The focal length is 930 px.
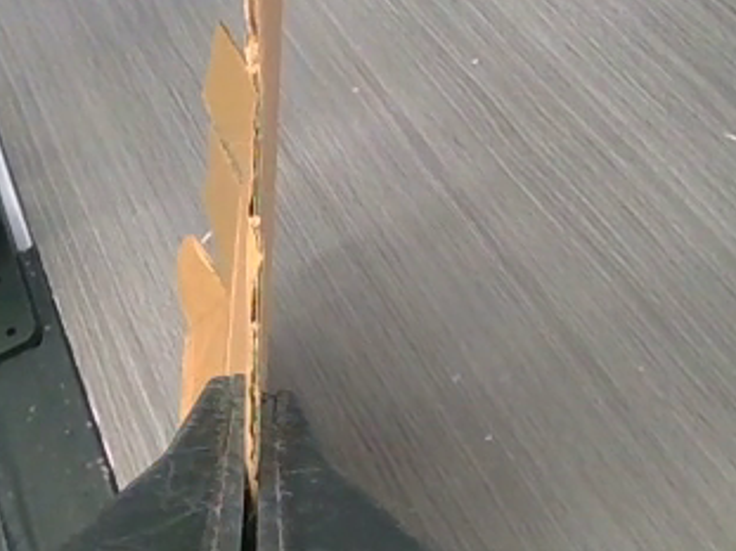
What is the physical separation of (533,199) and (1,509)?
12.66 inches

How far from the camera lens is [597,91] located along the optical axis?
538mm

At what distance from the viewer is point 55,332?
508 millimetres

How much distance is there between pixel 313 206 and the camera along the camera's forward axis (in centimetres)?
52.8

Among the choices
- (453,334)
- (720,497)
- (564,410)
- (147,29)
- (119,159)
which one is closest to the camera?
(720,497)

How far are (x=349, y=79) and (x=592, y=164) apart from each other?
158 millimetres

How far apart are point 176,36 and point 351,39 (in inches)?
4.86

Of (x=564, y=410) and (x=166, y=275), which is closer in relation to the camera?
(x=564, y=410)

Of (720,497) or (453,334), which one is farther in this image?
(453,334)

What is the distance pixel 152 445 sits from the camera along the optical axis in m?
0.463

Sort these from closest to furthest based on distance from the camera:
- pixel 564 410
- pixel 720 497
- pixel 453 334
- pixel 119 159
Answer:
pixel 720 497 < pixel 564 410 < pixel 453 334 < pixel 119 159

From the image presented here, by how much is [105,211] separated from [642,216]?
305 millimetres

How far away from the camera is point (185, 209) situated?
54.1 cm

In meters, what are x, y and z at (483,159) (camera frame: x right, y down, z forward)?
(0.063, -0.064, 0.526)

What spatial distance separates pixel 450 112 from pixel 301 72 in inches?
4.03

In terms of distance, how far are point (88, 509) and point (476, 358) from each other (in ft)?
0.678

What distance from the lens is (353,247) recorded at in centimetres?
50.8

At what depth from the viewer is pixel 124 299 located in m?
0.514

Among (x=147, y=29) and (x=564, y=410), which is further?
(x=147, y=29)

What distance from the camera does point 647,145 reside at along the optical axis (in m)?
0.513

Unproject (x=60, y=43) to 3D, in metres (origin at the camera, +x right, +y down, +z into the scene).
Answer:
(-0.217, -0.164, 0.638)

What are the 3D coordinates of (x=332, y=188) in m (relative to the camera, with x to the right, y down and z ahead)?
(-0.021, -0.050, 0.533)

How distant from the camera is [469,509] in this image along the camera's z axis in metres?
0.423
